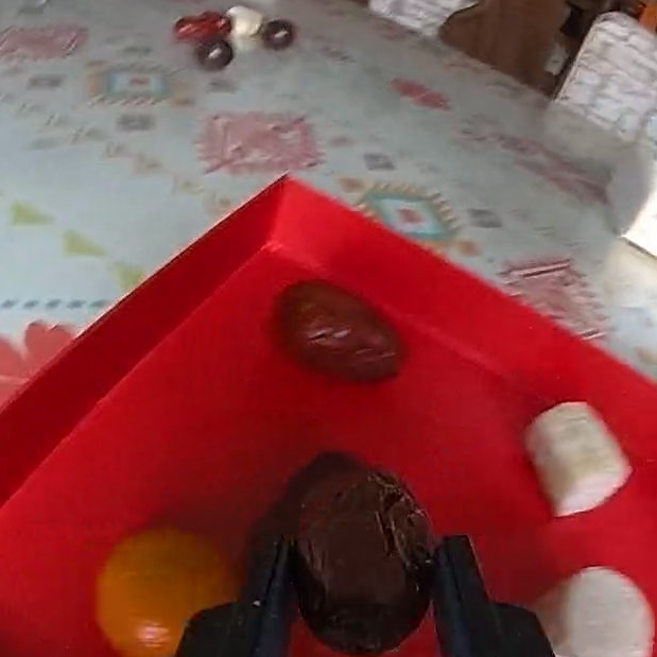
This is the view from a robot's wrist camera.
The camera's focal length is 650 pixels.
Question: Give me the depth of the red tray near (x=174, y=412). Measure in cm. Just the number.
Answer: 19.4

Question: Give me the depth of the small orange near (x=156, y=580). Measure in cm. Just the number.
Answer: 13.0

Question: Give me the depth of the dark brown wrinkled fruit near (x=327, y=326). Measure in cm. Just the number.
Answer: 21.2

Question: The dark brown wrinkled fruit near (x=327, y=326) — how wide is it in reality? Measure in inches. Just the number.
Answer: 1.1

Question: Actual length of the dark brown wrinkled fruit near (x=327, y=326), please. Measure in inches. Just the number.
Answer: 1.8

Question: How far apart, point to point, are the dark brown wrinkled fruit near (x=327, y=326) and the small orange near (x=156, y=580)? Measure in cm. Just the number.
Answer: 10.7

